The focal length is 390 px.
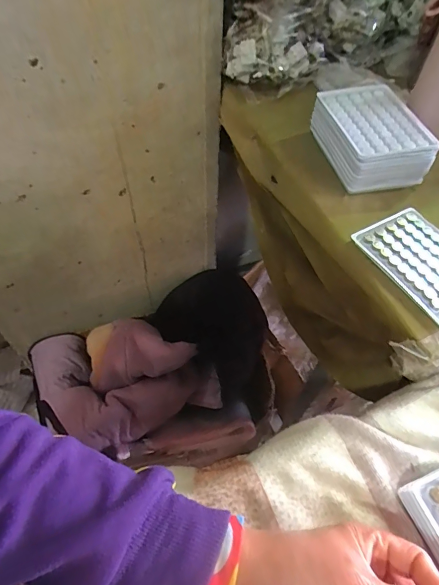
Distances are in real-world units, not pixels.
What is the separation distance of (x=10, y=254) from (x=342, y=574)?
63.5cm

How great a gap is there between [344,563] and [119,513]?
0.134 metres

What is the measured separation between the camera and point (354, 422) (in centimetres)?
32.6

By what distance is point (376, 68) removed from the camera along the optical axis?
1.986 feet

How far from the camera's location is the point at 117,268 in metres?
0.761

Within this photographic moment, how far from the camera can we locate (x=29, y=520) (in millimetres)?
228

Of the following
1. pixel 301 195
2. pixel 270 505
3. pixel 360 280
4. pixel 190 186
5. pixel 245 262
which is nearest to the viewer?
pixel 270 505

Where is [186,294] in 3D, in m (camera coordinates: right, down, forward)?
(-0.070, 0.006, 0.838)

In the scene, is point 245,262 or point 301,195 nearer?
point 301,195

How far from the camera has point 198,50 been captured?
509 mm

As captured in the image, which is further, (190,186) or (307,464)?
(190,186)

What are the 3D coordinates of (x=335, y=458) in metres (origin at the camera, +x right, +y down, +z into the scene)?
(0.093, 0.132, 0.306)

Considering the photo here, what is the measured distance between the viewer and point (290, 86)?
1.813 ft

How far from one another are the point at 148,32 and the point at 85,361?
0.609 meters

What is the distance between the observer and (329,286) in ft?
1.376

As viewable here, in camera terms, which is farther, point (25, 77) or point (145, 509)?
point (25, 77)

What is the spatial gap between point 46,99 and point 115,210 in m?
0.190

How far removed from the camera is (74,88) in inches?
19.52

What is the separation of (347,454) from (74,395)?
56.7cm

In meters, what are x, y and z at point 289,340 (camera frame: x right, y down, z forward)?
(0.180, 0.125, 1.004)

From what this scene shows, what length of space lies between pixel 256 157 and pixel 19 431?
1.355 feet

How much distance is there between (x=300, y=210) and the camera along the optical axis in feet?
1.475

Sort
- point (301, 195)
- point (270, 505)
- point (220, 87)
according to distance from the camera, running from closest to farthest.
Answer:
point (270, 505)
point (301, 195)
point (220, 87)
